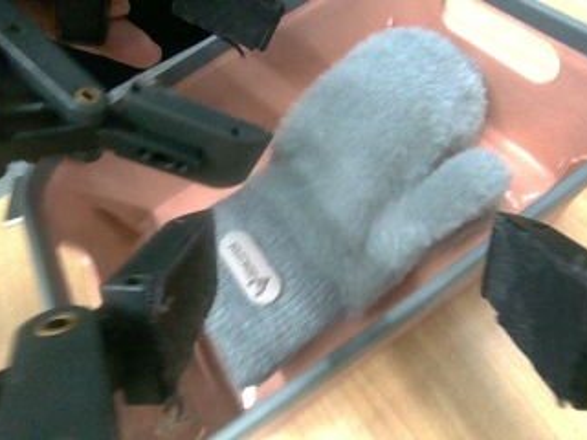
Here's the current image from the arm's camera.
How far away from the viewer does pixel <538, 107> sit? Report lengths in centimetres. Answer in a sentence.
Looking through the camera, pixel <538, 107> is about 21.5 centimetres away.

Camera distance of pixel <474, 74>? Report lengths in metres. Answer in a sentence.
Pixel <474, 74> is at a depth of 0.221 metres.

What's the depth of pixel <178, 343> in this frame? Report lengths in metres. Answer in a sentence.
Seen from the camera, pixel <178, 343> lies at a depth of 0.077 metres.

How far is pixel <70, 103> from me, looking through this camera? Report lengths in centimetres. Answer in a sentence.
Pixel <70, 103> lies at roughly 10.0 centimetres from the camera.

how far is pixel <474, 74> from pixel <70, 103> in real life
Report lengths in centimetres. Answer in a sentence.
The 3D distance between pixel <70, 103> and pixel <474, 74> comes to 20.6 centimetres.

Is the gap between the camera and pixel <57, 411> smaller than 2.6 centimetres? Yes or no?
no

